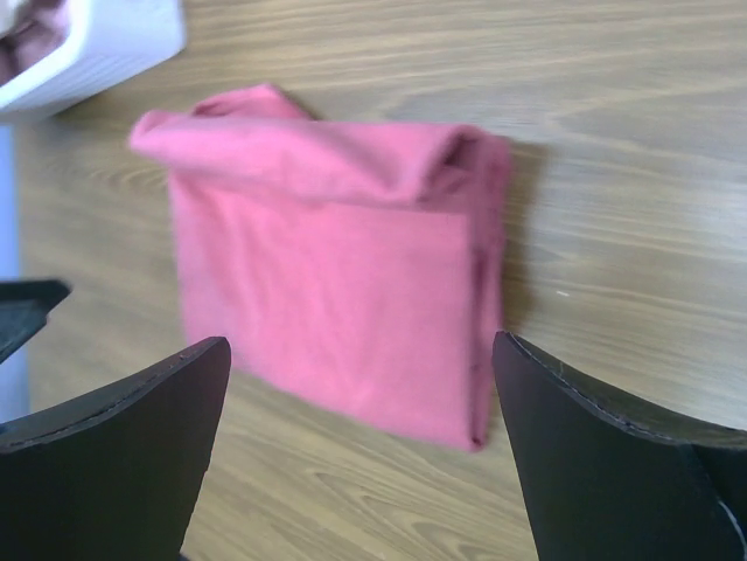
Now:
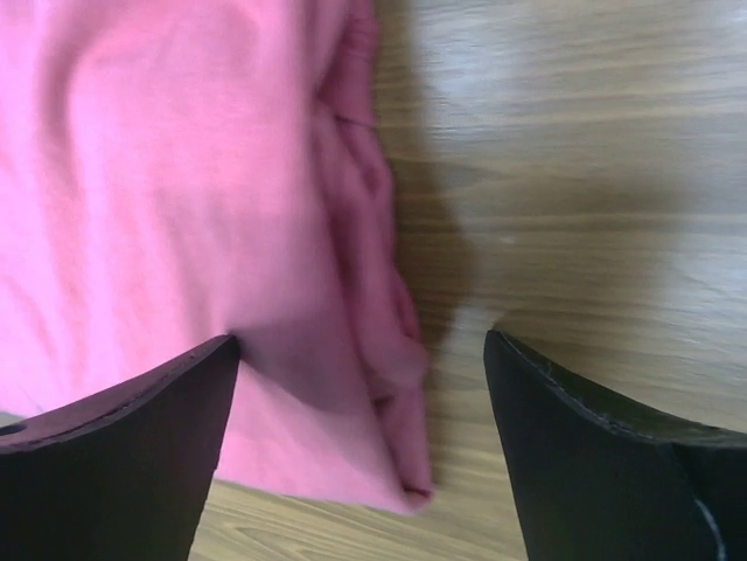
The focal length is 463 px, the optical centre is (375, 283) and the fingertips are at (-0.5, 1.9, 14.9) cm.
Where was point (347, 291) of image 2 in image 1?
[477, 296]
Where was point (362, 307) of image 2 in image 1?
[484, 308]
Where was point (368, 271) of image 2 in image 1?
[489, 289]
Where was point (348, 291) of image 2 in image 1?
[478, 296]
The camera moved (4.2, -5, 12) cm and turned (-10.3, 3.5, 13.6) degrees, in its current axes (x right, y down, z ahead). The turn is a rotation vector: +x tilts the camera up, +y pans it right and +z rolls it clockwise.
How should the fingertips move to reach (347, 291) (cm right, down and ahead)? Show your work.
Match in image 1: (477, 296)
Lens distortion: small
Corrected for the turn = (477, 296) rotated by (10.3, -3.5, -13.6) degrees = (440, 192)
Disparity in y = 192 - 291 = -99 px
Pixels from centre = 192 - 283 = -91 px
Depth = (focal length · move down - pixels from centre · move ahead) / disparity = (463 · (-5) - (-91) · 12) / (-99) = (-2315 - (-1092)) / (-99) = -1223 / (-99) = 12.4 cm
Right of the camera = (x - centre x) · depth / focal length = (347 - 375) · 12.4 / 463 = -0.7 cm
Down from the camera = (y - centre y) · depth / focal length = (291 - 283) · 12.4 / 463 = 0.2 cm
Offset = (right, down, depth) - fingertips = (-0.7, 0.2, 12.4) - (-0.5, 1.9, 14.9) = (-0.2, -1.7, -2.5) cm
Between the fingers? no
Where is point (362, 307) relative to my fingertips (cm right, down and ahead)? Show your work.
Match in image 1: (484, 308)
Lens distortion: small
Corrected for the turn = (484, 308) rotated by (10.3, -3.5, -13.6) degrees = (449, 202)
Disparity in y = 202 - 307 = -105 px
Pixels from centre = 202 - 283 = -81 px
Depth = (focal length · move down - pixels from centre · move ahead) / disparity = (463 · (-5) - (-81) · 12) / (-105) = (-2315 - (-972)) / (-105) = -1343 / (-105) = 12.8 cm
Right of the camera = (x - centre x) · depth / focal length = (362 - 375) · 12.8 / 463 = -0.4 cm
Down from the camera = (y - centre y) · depth / focal length = (307 - 283) · 12.8 / 463 = 0.7 cm
Offset = (right, down, depth) - fingertips = (-0.4, 0.7, 12.8) - (-0.5, 1.9, 14.9) = (0.1, -1.2, -2.1) cm
Between the fingers? no
